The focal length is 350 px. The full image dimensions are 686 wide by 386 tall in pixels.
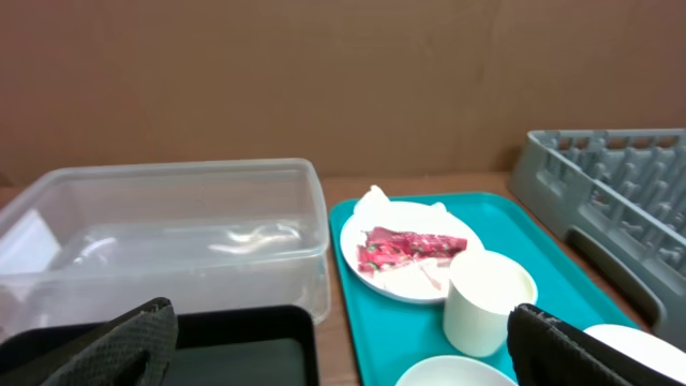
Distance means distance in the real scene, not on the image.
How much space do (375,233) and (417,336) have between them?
127 millimetres

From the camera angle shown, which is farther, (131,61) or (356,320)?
(131,61)

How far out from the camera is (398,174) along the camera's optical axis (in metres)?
0.661

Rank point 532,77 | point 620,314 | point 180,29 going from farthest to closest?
point 532,77 → point 180,29 → point 620,314

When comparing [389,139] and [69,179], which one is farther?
[389,139]

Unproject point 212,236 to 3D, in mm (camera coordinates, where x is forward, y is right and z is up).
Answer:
(470, -178, -57)

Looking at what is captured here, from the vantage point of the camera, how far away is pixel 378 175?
0.654 m

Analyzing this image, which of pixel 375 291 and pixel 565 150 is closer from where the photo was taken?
pixel 375 291

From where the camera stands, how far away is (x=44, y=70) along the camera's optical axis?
489 millimetres

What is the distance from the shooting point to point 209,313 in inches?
12.88

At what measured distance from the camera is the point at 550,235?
52.8cm

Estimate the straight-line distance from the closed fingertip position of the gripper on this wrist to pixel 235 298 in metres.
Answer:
0.267

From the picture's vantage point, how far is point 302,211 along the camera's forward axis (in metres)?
0.481

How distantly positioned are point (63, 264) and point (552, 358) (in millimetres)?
504

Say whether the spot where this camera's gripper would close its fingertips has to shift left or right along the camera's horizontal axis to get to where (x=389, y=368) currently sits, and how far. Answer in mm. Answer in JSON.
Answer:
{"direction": "right", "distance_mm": 45}

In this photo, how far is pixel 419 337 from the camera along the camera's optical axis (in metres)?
0.365

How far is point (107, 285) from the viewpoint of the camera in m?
0.300

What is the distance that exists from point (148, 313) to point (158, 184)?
403mm

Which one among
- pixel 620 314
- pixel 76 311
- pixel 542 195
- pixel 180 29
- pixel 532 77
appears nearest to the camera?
pixel 76 311

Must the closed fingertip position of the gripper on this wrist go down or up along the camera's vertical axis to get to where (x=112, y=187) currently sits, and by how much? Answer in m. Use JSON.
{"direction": "up", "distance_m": 0.043}

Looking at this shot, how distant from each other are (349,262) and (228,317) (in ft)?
0.502

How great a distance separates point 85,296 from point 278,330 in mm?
175

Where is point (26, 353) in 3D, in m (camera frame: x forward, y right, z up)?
(0.301, -0.278, -0.139)

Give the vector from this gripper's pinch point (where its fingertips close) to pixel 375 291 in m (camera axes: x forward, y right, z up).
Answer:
(0.307, 0.037, -0.078)

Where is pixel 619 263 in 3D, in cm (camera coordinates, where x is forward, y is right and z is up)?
(42.4, 33.8, -8.5)

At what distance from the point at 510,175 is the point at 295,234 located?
454mm

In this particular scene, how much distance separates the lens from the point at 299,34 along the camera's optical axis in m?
0.506
